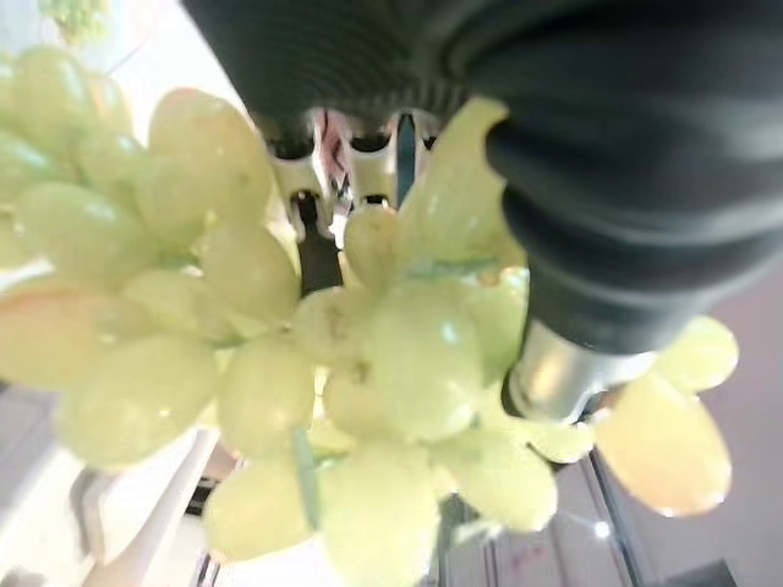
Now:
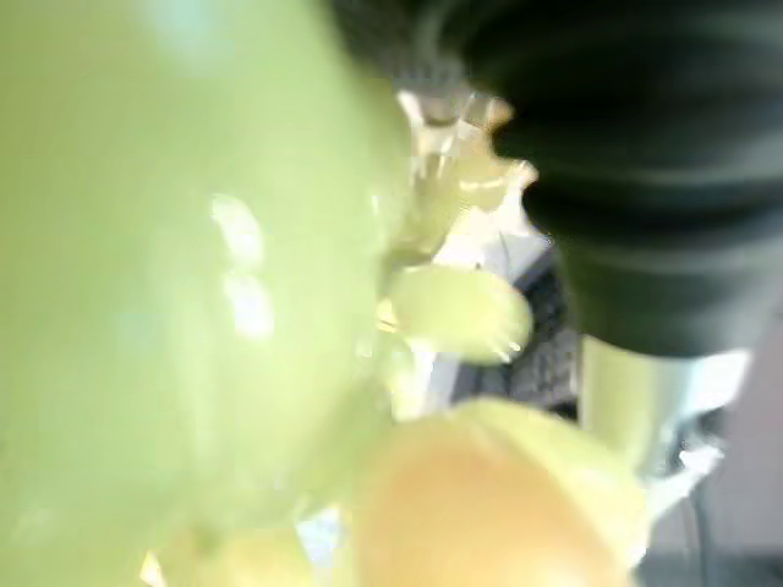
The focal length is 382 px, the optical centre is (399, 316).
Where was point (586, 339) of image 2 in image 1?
on the gripper
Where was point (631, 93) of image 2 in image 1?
on the gripper
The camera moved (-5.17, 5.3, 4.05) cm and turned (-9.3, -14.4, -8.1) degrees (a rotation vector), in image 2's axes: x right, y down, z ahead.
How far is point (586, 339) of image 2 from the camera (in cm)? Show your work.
Same point in image 1: it moves with the camera, so can't triangulate
Depth ~ 7.0 cm
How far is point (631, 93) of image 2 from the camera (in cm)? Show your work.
Same point in image 1: it moves with the camera, so can't triangulate
Depth ~ 3.9 cm
